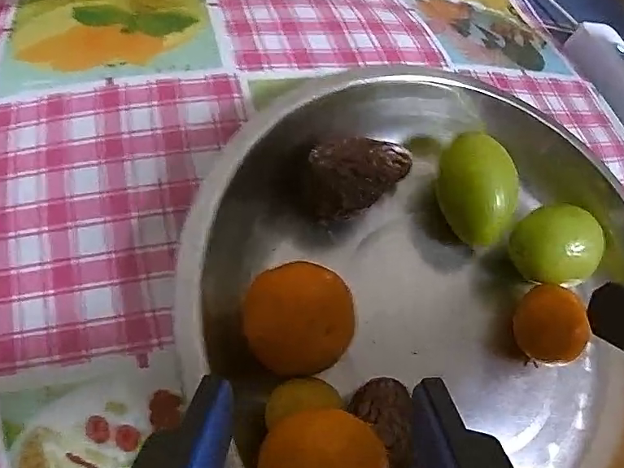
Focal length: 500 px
closer to camera (the orange at [324, 467] vs the metal bowl): the orange
the dark brown wrinkled fruit at [351, 173] camera range: 8in
